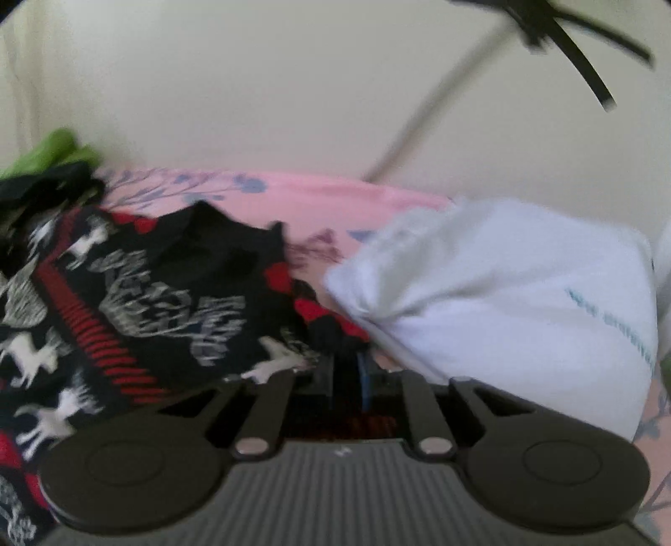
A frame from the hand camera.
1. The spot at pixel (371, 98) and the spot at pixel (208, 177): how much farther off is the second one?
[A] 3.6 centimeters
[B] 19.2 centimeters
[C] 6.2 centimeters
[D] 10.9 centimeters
[C] 6.2 centimeters
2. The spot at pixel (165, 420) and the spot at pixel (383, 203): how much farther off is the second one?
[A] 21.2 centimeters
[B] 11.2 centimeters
[A] 21.2 centimeters
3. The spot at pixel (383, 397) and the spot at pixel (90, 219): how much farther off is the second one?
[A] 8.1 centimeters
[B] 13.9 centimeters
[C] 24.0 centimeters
[B] 13.9 centimeters
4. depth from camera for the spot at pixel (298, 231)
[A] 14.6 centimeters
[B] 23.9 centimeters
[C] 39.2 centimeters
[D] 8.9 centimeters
[B] 23.9 centimeters
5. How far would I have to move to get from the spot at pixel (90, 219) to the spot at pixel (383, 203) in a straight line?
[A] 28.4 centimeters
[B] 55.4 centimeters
[A] 28.4 centimeters
